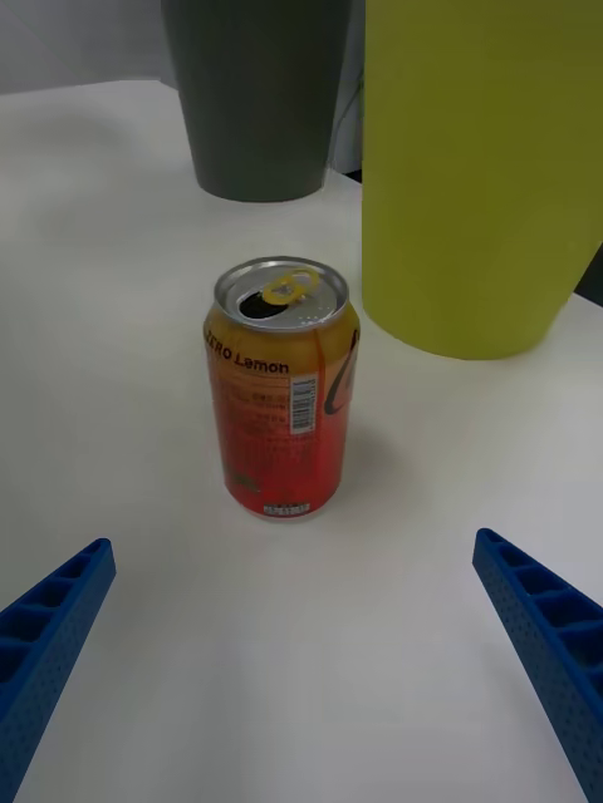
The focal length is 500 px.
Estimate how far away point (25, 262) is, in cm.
45.2
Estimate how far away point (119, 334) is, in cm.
38.1
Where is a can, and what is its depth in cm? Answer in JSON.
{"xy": [280, 388], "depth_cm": 19.5}
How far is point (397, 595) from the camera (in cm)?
24.0
